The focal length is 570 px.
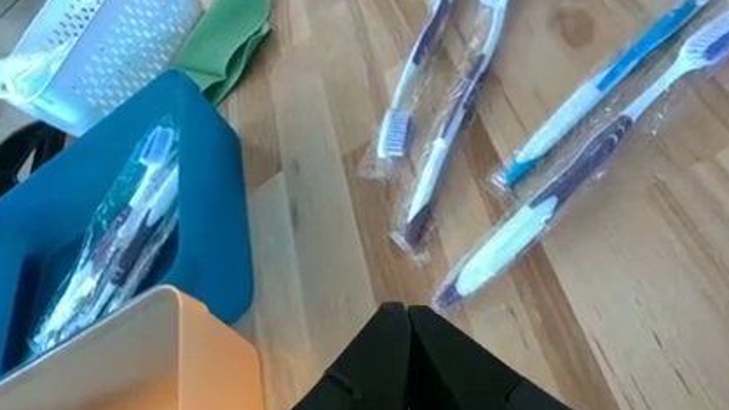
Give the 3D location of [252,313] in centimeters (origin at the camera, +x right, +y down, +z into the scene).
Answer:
(-6.8, 6.5, 33.6)

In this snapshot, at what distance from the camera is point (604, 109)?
27.4 cm

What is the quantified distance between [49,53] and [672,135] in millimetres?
571

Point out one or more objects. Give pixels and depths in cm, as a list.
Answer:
- orange tray (126, 381): 33.0 cm

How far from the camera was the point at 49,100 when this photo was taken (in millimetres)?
482

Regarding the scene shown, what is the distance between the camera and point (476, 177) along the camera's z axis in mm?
297

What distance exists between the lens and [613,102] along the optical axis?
0.274 metres

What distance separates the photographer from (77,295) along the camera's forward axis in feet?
1.354

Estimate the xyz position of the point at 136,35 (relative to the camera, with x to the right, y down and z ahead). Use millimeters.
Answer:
(-208, -154, 521)

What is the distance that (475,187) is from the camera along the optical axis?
29.4cm

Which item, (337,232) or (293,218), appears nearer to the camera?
(337,232)

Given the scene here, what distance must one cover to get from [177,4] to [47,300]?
0.978ft

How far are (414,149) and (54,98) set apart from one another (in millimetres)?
336

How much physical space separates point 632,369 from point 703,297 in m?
0.038

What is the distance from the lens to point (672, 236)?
23.0 cm

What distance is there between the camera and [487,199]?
286 mm

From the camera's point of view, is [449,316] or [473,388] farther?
[449,316]

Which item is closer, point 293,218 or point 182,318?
point 182,318
